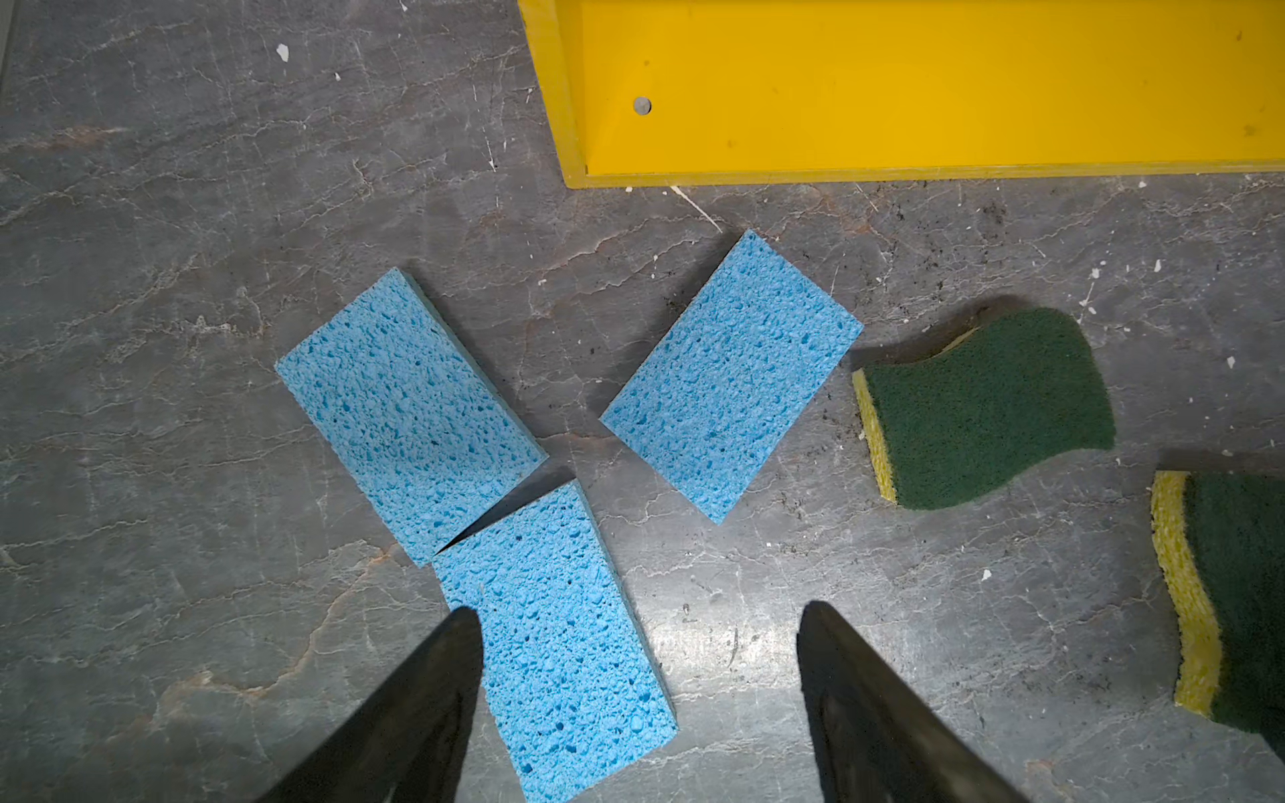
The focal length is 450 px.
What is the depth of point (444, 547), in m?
0.22
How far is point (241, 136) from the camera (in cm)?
24.8
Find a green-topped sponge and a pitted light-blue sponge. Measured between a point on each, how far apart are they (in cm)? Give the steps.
Green-topped sponge: pixel (966, 416), depth ≈ 21.6 cm
Pitted light-blue sponge: pixel (430, 441), depth ≈ 21.9 cm
Difference across the image ≈ 25.9 cm
Depth difference = 21.9 − 21.6 = 0.3 cm
Straight-line distance = √(difference across the image² + depth difference²) = √(25.9² + 0.3²) = 25.9 cm
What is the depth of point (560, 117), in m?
0.19
